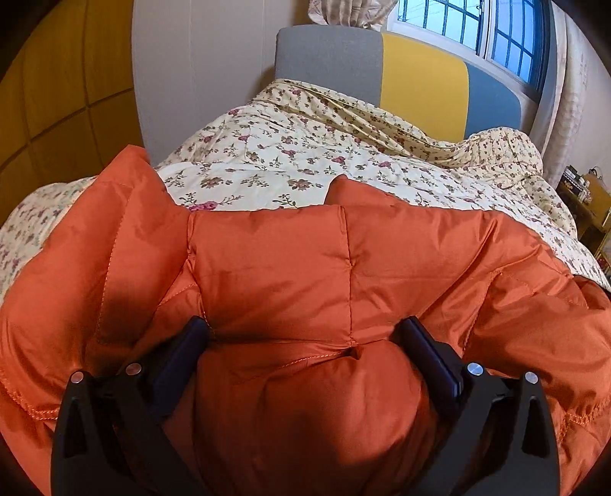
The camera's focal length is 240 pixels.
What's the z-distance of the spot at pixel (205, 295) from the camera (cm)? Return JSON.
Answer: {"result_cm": 9.9}
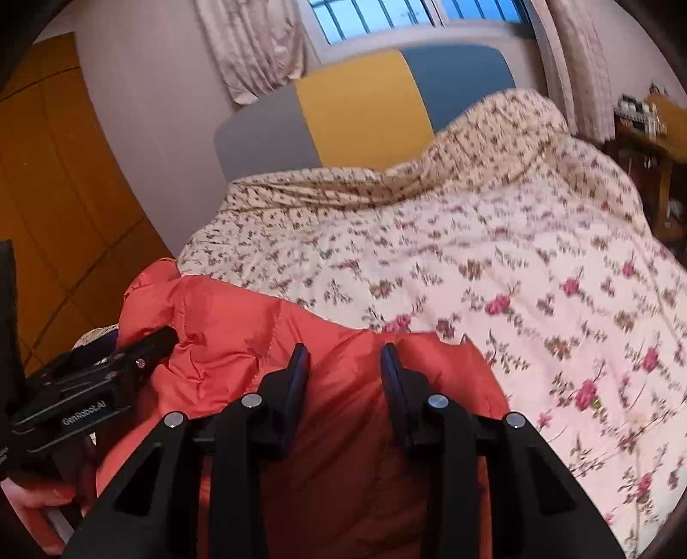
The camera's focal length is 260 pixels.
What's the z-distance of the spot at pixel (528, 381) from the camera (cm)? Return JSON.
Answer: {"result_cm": 15.3}
